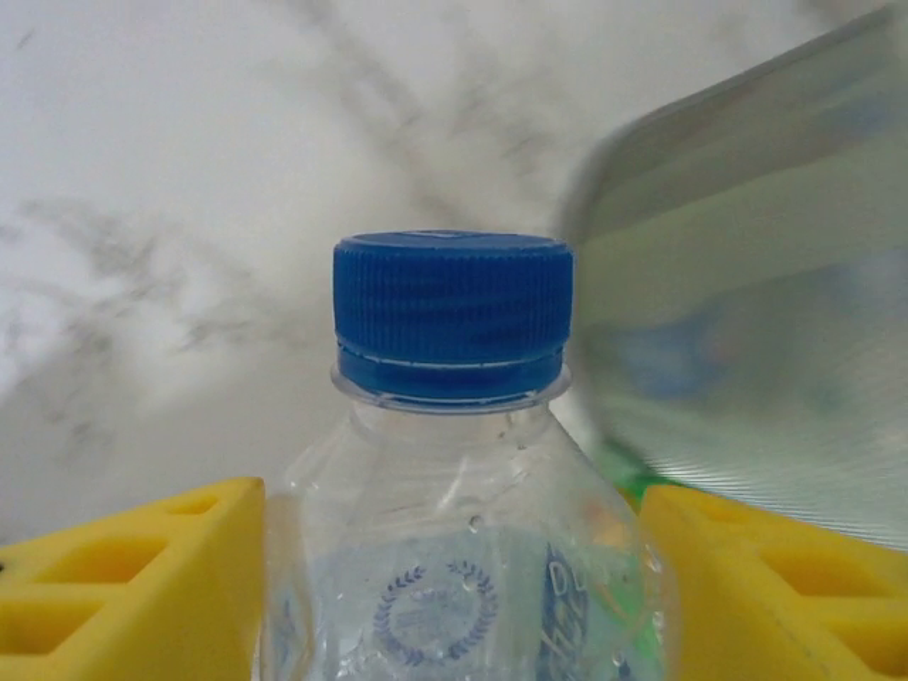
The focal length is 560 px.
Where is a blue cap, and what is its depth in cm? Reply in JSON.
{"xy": [449, 315], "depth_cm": 7.9}
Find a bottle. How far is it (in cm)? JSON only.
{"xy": [449, 542], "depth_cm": 8.2}
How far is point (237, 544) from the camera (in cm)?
8.0
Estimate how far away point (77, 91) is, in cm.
17.7
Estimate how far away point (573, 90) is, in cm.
28.7
